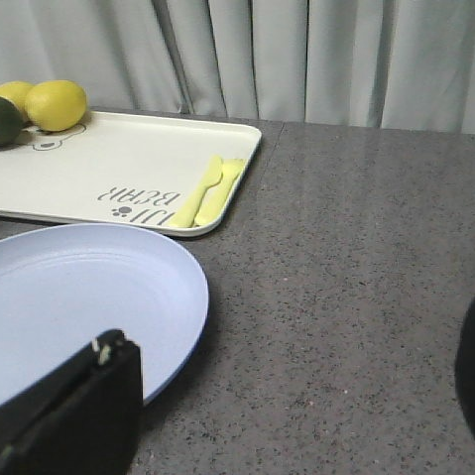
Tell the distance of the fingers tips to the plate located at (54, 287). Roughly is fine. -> Approx. 0.36m
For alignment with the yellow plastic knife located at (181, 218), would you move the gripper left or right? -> Left
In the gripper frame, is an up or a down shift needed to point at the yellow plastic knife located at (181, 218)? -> Down
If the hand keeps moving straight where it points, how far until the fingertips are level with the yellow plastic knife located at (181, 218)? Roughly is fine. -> Approx. 0.37m
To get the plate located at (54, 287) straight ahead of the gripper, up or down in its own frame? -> Down
